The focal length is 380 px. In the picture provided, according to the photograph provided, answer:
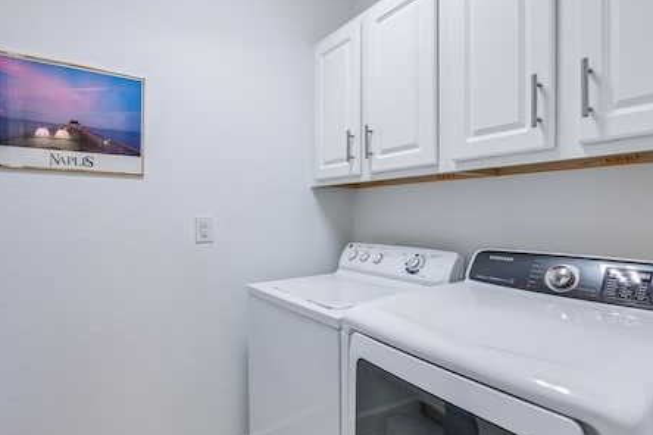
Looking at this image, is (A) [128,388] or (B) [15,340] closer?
(B) [15,340]

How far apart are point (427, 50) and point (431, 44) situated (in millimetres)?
25

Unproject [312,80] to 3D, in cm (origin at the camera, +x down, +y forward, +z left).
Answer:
(-75, 205, 8)

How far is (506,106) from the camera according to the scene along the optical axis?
120cm

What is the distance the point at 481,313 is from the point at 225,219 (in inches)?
46.8

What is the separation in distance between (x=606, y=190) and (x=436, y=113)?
1.95 feet

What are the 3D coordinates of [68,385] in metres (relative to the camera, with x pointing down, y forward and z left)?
(0.65, 1.40, 1.00)

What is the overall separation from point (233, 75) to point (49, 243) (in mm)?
1075

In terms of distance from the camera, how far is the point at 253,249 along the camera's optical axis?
6.15 feet

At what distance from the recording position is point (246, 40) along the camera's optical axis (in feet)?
6.00

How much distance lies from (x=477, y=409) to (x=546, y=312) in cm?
43

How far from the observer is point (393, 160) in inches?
62.2

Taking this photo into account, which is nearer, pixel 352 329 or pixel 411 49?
pixel 352 329

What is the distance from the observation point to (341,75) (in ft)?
6.05

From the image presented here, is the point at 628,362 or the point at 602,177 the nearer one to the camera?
the point at 628,362

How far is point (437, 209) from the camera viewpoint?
5.94 ft

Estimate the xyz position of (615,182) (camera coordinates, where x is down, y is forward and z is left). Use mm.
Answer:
(-111, 1263, -909)

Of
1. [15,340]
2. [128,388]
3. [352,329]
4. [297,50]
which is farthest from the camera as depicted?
[297,50]

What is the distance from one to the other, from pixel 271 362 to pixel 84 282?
80 centimetres

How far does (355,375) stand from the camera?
1095 mm

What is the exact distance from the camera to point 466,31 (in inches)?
50.9

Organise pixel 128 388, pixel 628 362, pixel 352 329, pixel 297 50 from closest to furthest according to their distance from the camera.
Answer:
pixel 628 362
pixel 352 329
pixel 128 388
pixel 297 50

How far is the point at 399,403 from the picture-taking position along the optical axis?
969mm
